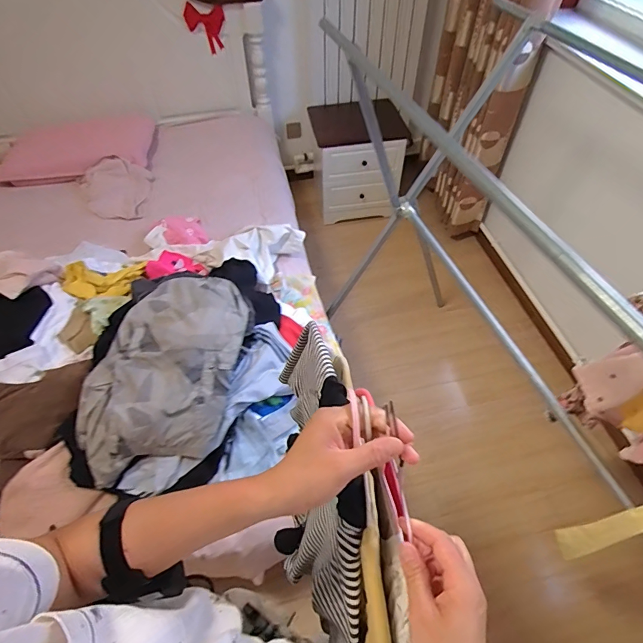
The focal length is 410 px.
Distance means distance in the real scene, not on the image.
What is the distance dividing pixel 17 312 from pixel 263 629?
3.328ft

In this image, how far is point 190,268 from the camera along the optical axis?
1385mm

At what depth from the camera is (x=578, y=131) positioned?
1.525m

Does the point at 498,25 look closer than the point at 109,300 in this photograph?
No

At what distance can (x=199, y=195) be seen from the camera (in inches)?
62.76

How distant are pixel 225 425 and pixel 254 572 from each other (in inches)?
16.63

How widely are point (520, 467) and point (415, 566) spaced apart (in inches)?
51.68

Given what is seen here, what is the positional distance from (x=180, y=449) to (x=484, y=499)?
1.070 metres

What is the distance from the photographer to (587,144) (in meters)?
1.505

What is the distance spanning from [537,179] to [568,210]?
0.209 metres

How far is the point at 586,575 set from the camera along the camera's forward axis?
1282 mm

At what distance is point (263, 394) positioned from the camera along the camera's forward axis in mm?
1016

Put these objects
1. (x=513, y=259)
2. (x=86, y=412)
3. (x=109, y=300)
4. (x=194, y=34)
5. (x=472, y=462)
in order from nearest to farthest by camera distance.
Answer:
(x=86, y=412)
(x=109, y=300)
(x=472, y=462)
(x=194, y=34)
(x=513, y=259)

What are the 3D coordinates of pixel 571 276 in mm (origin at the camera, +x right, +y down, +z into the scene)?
(294, -53, 478)

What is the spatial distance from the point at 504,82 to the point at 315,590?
5.819 ft

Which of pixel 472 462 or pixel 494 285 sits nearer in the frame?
pixel 472 462

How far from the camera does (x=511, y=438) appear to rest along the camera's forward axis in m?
1.552

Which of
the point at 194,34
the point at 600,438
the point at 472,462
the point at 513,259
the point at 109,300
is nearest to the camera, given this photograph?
the point at 109,300

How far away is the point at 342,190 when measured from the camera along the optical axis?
2111 millimetres

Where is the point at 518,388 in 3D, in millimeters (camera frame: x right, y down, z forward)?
(796, 269, 1647)

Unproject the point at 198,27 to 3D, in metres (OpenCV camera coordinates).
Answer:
(-0.510, -1.221, 1.692)

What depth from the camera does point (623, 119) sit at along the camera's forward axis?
1.338 metres
